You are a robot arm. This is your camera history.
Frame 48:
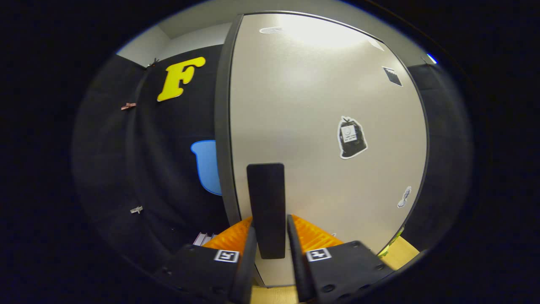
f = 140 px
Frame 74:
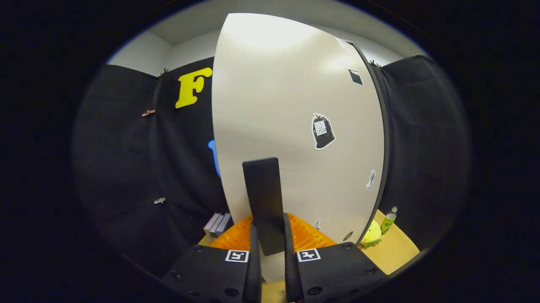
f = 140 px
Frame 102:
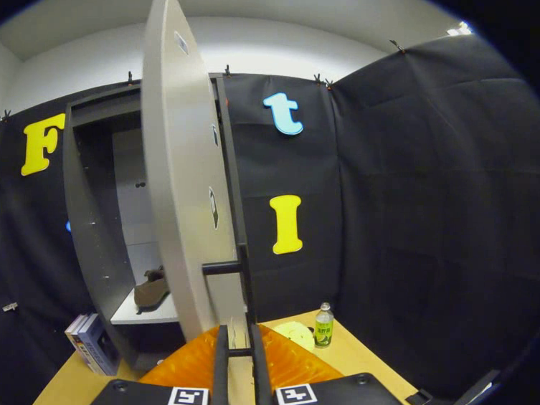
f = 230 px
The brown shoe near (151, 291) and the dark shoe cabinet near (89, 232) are 9 inches apart.
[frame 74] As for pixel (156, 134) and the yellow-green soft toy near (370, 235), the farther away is pixel (156, 134).
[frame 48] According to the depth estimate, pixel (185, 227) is 22 inches from the camera.
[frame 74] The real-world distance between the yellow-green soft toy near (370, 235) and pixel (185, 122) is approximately 44 inches.
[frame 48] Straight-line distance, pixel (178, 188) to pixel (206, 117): 16 inches.
